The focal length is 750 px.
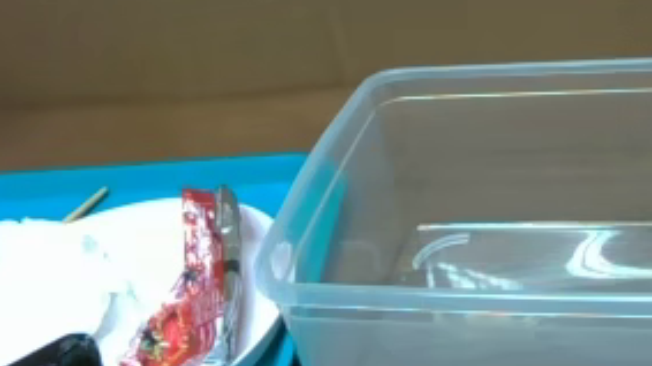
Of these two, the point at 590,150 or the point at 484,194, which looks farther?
the point at 484,194

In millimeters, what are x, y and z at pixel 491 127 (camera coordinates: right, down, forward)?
(93, -30, 407)

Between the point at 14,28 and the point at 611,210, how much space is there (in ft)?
1.786

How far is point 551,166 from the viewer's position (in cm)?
41.1

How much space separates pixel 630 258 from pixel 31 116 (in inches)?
21.88

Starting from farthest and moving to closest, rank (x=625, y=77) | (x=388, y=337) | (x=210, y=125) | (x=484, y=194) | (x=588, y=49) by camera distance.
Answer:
1. (x=210, y=125)
2. (x=588, y=49)
3. (x=484, y=194)
4. (x=625, y=77)
5. (x=388, y=337)

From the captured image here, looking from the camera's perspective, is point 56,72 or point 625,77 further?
point 56,72

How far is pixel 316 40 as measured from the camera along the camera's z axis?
2.114ft

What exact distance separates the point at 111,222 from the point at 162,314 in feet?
0.330

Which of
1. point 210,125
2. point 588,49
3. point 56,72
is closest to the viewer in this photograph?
point 588,49

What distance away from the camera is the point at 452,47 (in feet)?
2.036

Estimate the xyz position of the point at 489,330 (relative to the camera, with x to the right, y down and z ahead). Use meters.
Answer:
(0.056, 0.050, 0.254)

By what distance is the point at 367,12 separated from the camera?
2.036ft

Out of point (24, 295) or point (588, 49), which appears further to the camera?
point (588, 49)

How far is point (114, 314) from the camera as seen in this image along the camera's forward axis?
431mm

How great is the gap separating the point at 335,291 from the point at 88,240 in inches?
9.91

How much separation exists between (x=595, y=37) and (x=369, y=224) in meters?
0.318

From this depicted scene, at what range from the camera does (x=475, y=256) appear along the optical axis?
416mm

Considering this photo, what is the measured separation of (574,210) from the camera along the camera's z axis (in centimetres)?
42.0

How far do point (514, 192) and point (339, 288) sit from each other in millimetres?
190

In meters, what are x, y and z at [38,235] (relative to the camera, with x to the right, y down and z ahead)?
(-0.162, 0.029, 0.471)

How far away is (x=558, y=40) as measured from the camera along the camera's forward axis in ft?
1.954

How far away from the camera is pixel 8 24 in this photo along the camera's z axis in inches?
27.66
